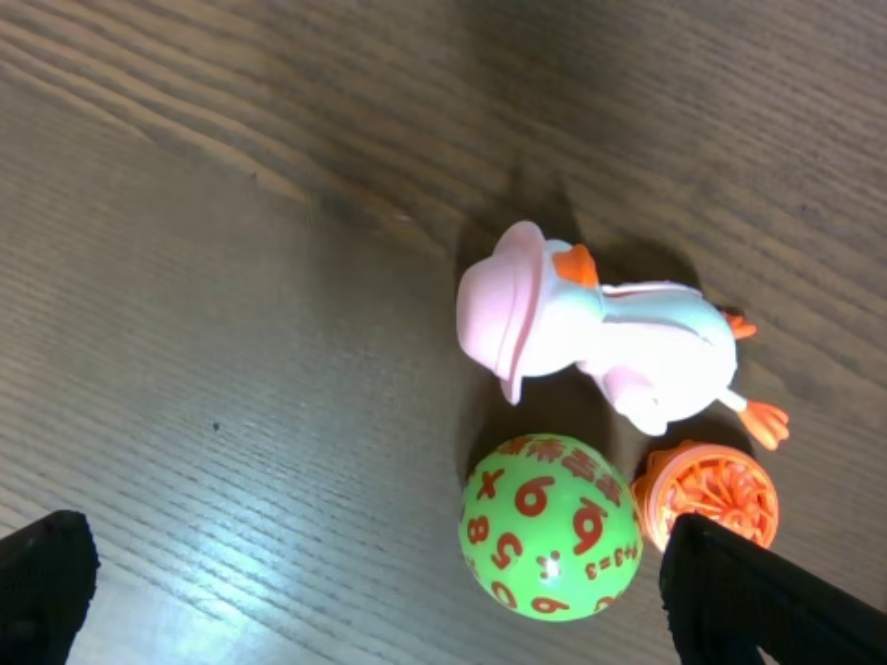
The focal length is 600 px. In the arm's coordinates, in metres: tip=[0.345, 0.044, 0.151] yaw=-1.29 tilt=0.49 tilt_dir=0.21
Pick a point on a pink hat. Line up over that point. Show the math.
Pink hat: pixel (498, 307)
Where the gripper would land: (348, 424)
Offset right in the image ≈ 0.053 m
Offset up in the image ≈ 0.047 m
Image right, in the arm's axes = (cos(yaw), sin(yaw)) = (cos(-1.29), sin(-1.29)) = (0.277, -0.961)
Image up, in the arm's axes = (-sin(yaw), cos(yaw)) = (0.961, 0.277)
Move = offset right × image right + offset up × image up = 0.053 × (0.277, -0.961) + 0.047 × (0.961, 0.277) = (0.060, -0.038) m
Goal = tip + move = (0.345, 0.044) + (0.060, -0.038) = (0.405, 0.006) m
Length of the move = √(0.060² + (-0.038)²) = 0.071 m
Lined up before moving (within 0.02 m)? 0.071 ≥ 0.02, so no
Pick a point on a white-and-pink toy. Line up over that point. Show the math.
White-and-pink toy: pixel (645, 335)
Where the gripper would land: (348, 424)
Offset right in the image ≈ 0.107 m
Offset up in the image ≈ 0.038 m
Image right, in the arm's axes = (cos(yaw), sin(yaw)) = (cos(-1.29), sin(-1.29)) = (0.277, -0.961)
Image up, in the arm's axes = (-sin(yaw), cos(yaw)) = (0.961, 0.277)
Move = offset right × image right + offset up × image up = 0.107 × (0.277, -0.961) + 0.038 × (0.961, 0.277) = (0.066, -0.092) m
Goal = tip + move = (0.345, 0.044) + (0.066, -0.092) = (0.411, -0.048) m
Length of the move = √(0.066² + (-0.092)²) = 0.113 m
Lined up before moving (within 0.02 m)? 0.113 ≥ 0.02, so no
